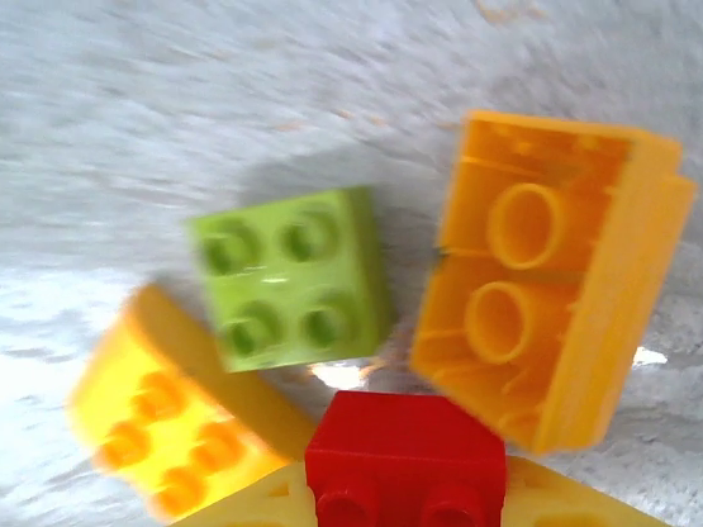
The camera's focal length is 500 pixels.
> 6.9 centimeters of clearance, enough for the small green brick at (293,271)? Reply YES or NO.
YES.
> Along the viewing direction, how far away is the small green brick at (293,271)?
Approx. 9.1 centimeters.
